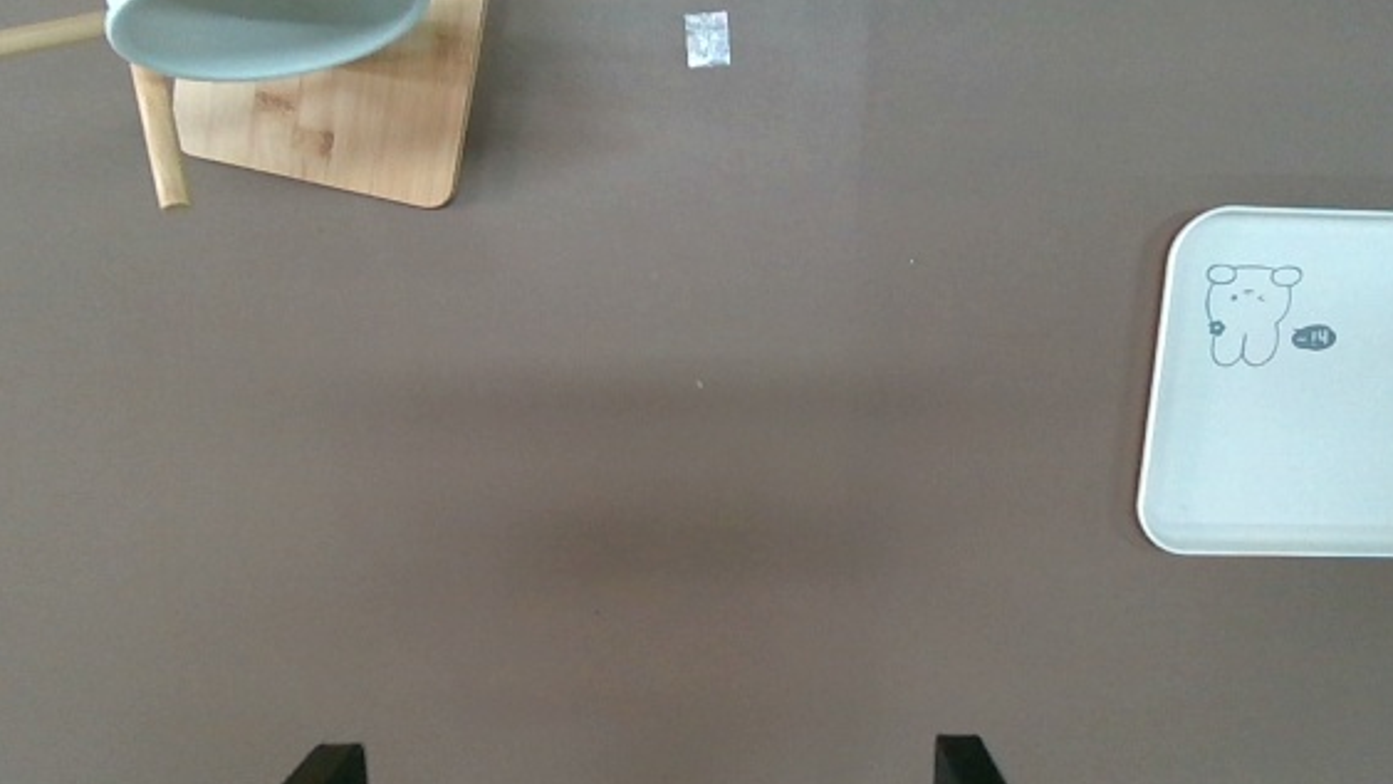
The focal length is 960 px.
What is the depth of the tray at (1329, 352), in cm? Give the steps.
Actual span ≈ 21.9 cm
Edge pixels: (1319, 555), (1323, 212)
Apparent span = √((1323 − 1319)² + (555 − 212)²) = 343 px
Depth = focal length × actual span / apparent span = 960 × 21.9 / 343 = 61.3 cm
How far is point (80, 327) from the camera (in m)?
0.57
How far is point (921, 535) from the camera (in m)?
0.61
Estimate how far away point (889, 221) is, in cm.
56.6
